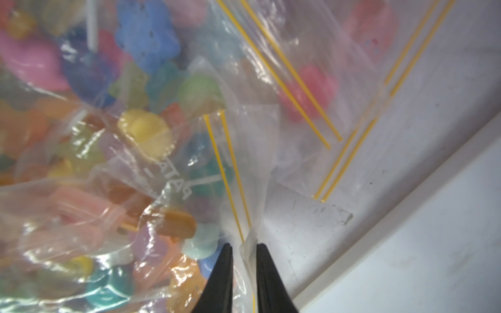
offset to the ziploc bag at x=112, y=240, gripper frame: Left 6 centimetres, up 2 centimetres and back 1 centimetre.
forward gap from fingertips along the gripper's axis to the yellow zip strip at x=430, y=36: 2 centimetres.
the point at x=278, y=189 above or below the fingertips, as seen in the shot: Above.
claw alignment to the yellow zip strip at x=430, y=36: Right 8 centimetres and up 10 centimetres.
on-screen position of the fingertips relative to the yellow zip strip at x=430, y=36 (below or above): Below.
